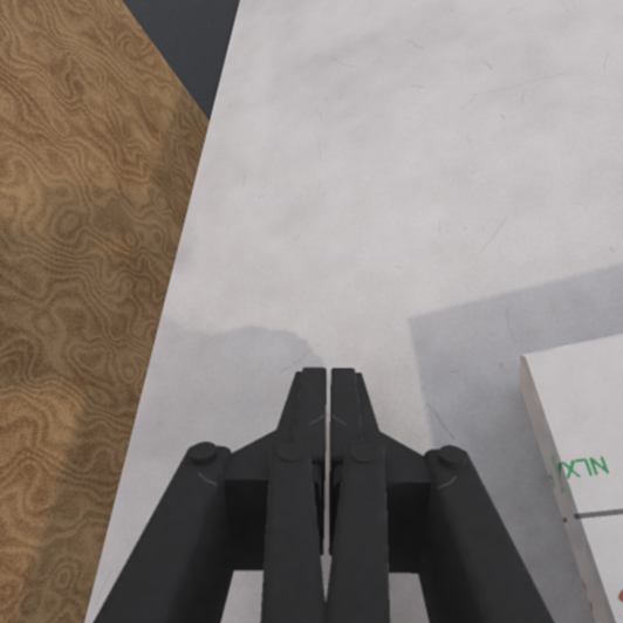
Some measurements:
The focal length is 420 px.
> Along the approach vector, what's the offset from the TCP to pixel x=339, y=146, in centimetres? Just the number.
9.3
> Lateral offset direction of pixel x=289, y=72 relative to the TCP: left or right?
left
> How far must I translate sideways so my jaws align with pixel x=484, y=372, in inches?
1.6 right
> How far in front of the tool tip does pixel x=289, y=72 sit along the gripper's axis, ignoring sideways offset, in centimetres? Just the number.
14.8
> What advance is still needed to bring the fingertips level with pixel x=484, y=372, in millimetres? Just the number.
6
